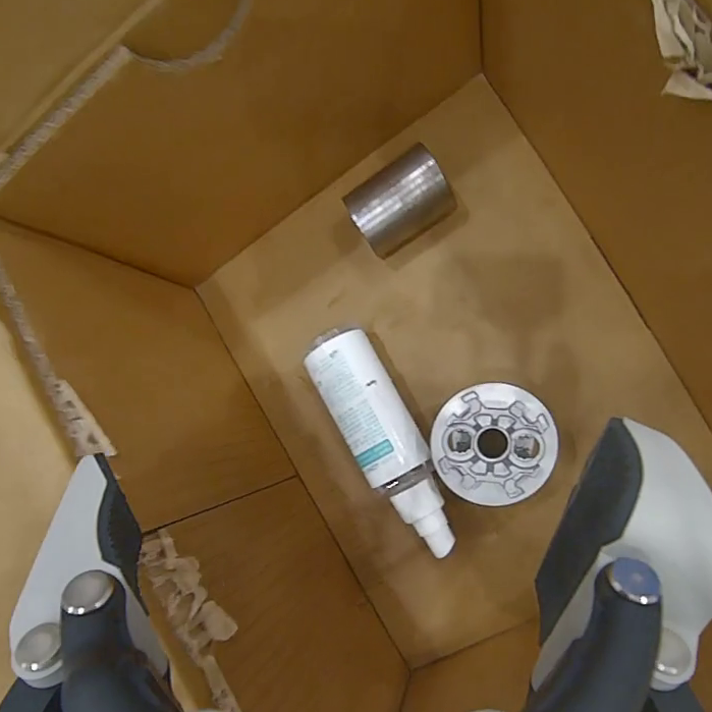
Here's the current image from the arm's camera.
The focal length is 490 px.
<question>Measure the width of the short metal cylinder from the image.
[a] 3.7 cm
[b] 5.4 cm</question>
<answer>b</answer>
<question>Find the distance between the white spray bottle and the camera.
[a] 26.6 cm
[b] 11.1 cm
[c] 41.1 cm
[d] 17.2 cm</question>
<answer>a</answer>
<question>the depth at the box?
[a] 19.4 cm
[b] 7.3 cm
[c] 11.9 cm
[d] 4.5 cm</question>
<answer>a</answer>
